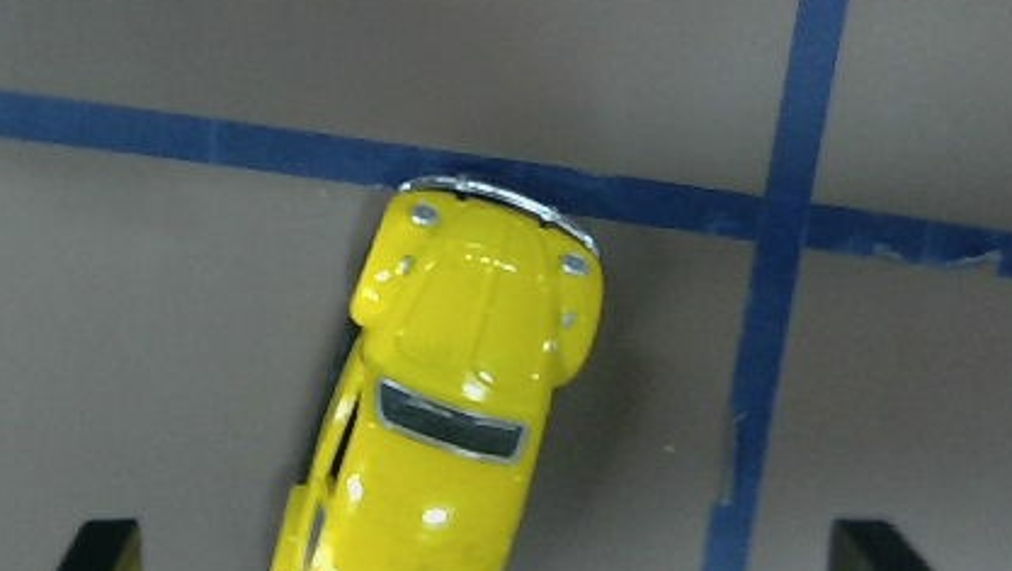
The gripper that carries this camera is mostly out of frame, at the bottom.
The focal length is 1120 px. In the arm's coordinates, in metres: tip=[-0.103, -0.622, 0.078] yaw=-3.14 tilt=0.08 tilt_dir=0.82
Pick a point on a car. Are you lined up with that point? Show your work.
Car: pixel (476, 297)
Going straight down, the gripper lands at: (471, 425)
Gap right in the image: about 0.001 m
Gap up in the image: about 0.022 m
Image right, in the arm's axes = (cos(yaw), sin(yaw)) = (cos(-3.14), sin(-3.14)) = (-1.000, -0.002)
Image up, in the arm's axes = (-sin(yaw), cos(yaw)) = (0.002, -1.000)
Move = gap right * image right + gap up * image up = 0.001 * (-1.000, -0.002) + 0.022 * (0.002, -1.000) = (-0.001, -0.022) m
New position = tip + move = (-0.103, -0.622) + (-0.001, -0.022) = (-0.104, -0.644) m
Distance to move = sqrt((-0.001)^2 + (-0.022)^2) = 0.022 m
Lined up (within 0.02 m)? 0.022 >= 0.02, so no
